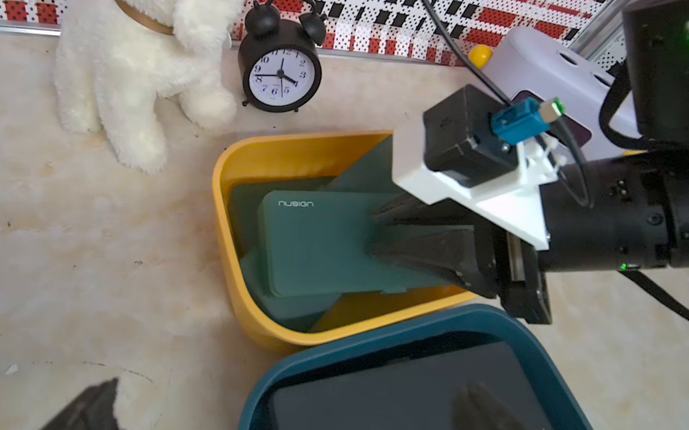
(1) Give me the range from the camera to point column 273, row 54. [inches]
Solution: The depth of point column 273, row 54 is 15.6 in.
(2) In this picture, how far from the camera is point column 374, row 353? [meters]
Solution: Measured from the camera, point column 374, row 353 is 0.298 m away.
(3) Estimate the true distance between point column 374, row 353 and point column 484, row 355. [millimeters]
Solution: The distance of point column 374, row 353 from point column 484, row 355 is about 84 mm.
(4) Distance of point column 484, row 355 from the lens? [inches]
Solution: Point column 484, row 355 has a depth from the camera of 12.7 in.
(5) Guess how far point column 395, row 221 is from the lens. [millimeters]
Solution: Seen from the camera, point column 395, row 221 lies at a depth of 301 mm.
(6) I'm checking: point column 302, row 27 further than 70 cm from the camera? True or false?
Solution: False.
